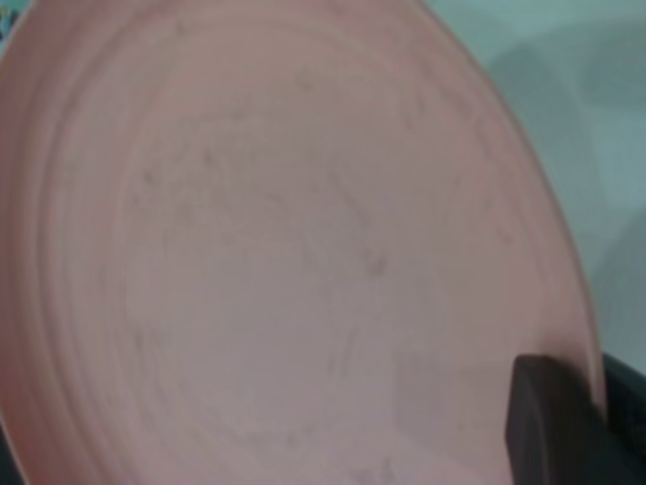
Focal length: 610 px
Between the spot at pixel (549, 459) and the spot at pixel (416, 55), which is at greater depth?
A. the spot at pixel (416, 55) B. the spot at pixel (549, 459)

A. the spot at pixel (416, 55)

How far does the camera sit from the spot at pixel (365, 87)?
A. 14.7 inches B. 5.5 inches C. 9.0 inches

B. 5.5 inches

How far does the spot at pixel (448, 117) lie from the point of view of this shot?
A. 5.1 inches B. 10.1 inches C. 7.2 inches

A. 5.1 inches

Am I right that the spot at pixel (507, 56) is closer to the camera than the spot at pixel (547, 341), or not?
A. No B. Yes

A. No

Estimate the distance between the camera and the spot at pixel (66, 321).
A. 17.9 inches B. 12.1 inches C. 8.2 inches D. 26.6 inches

C. 8.2 inches

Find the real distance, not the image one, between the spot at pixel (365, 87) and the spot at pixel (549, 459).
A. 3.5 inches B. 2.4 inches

A. 3.5 inches

